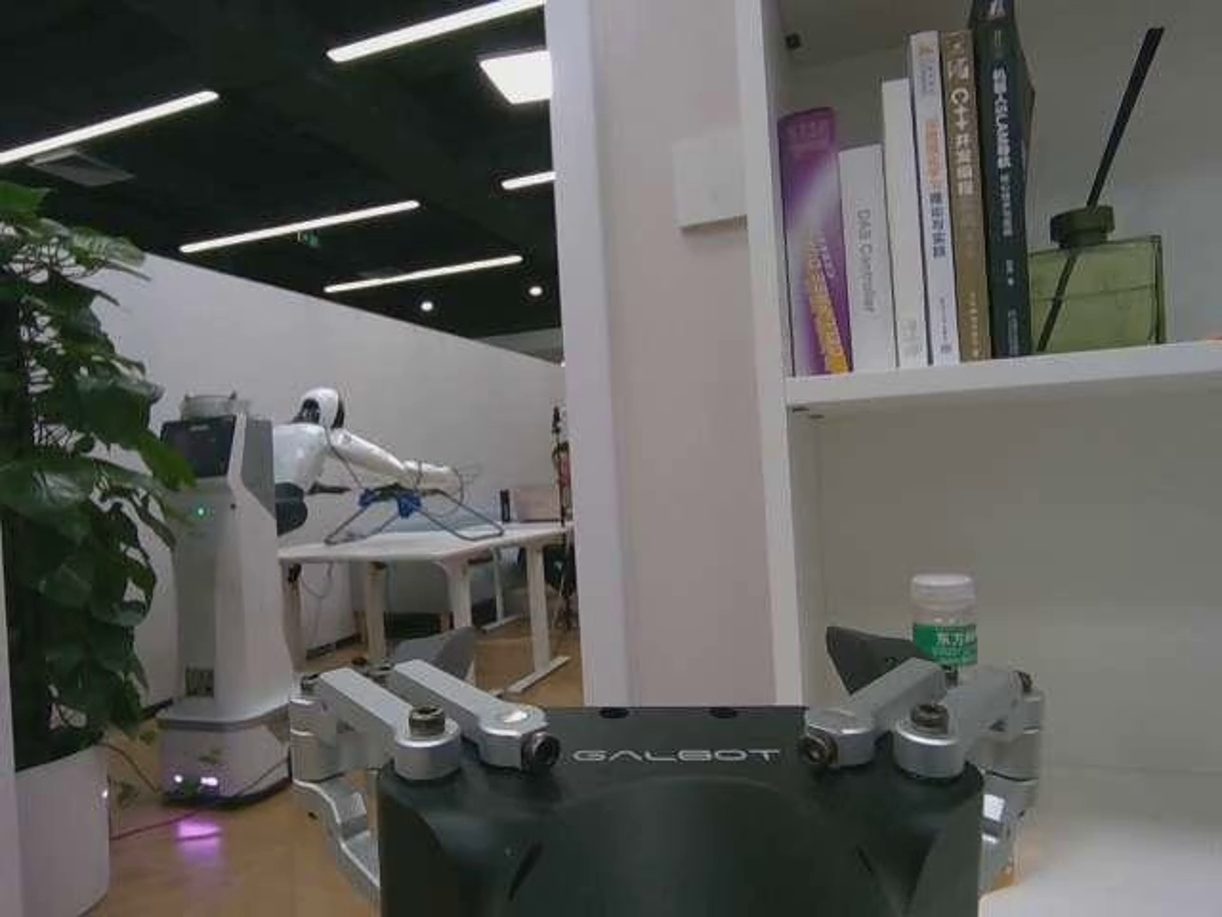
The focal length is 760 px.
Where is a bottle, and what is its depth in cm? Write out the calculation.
Location: (944, 597)
Opposite edges: (912, 629), (973, 627)
Span in pixels = √((973 − 912)² + (629 − 627)²) = 61 px
Actual span ≈ 3.8 cm
Depth = focal length × actual span ÷ span in pixels = 760 × 3.8 ÷ 61 = 47.3 cm
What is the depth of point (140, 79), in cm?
470.4
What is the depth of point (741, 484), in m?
0.761
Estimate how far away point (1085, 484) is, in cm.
65.4
